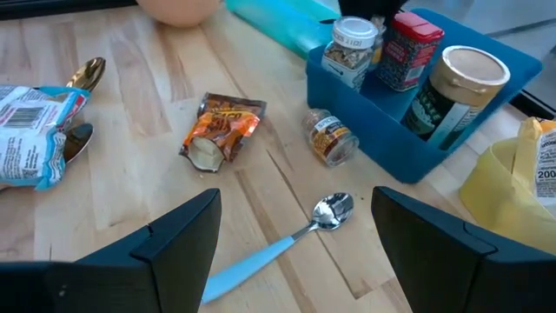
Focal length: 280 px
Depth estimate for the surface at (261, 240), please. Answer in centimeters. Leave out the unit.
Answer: 24.9
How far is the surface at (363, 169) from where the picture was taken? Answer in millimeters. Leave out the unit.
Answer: 308
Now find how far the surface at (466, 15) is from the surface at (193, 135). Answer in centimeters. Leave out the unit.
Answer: 319.5
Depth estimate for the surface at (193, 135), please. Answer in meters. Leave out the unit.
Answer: 0.289
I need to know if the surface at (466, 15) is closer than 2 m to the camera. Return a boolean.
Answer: false
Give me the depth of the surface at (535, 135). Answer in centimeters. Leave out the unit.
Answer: 23.3
